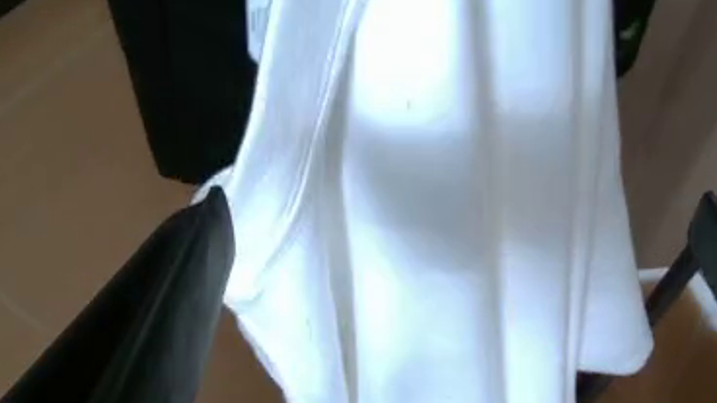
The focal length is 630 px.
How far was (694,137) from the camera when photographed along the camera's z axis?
973mm

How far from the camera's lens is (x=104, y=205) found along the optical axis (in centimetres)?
151.2

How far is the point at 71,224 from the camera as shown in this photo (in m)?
1.485

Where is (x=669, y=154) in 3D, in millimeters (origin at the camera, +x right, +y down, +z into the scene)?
(533, -81, 1043)

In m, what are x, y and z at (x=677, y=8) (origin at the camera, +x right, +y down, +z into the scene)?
(0.449, -0.272, 0.867)

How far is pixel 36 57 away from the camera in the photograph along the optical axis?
177.8 centimetres

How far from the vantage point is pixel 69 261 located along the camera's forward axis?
142.6 cm

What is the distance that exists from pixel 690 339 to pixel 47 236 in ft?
4.589

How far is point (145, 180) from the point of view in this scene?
5.058 feet

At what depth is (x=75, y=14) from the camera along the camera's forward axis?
6.187 ft

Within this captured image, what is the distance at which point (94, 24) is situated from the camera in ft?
6.109

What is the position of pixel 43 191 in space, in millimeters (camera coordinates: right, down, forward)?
(-723, -19, 1539)

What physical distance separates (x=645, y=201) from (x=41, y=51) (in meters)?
1.566

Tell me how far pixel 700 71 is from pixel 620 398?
62.9cm

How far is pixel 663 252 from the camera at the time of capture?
3.828ft
